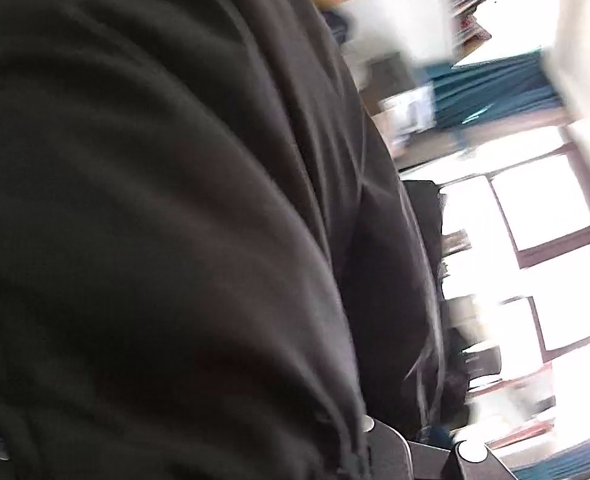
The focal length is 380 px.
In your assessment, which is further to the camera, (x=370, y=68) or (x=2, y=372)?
(x=370, y=68)

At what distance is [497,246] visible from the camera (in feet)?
8.104

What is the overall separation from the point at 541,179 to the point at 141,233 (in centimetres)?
320.6

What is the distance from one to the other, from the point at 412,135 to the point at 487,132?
57.8cm

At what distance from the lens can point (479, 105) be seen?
2.298 m

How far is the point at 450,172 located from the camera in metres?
2.562

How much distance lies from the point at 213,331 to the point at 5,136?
50 millimetres

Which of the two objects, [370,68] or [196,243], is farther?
[370,68]

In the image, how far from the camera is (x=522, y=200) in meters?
2.519

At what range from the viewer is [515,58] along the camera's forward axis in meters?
2.165

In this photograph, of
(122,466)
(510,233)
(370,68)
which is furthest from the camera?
(510,233)

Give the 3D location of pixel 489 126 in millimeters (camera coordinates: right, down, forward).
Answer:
(1405, -799, 2351)

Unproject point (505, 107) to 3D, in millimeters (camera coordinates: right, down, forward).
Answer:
(1553, -941, 2304)

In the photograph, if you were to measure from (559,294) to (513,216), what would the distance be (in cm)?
70.3

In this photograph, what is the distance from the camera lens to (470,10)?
5.858ft

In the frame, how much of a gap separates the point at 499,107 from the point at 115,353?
288.0 centimetres

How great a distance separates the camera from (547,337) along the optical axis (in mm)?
2287

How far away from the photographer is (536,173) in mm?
2527

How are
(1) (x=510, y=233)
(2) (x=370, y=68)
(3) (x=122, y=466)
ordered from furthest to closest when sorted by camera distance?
(1) (x=510, y=233) > (2) (x=370, y=68) > (3) (x=122, y=466)

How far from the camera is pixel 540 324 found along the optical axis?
2328mm

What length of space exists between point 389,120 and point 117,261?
2.319m

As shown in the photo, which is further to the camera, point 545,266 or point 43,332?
point 545,266

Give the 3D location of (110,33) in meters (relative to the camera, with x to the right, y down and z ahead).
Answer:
(-0.033, -0.039, 0.056)
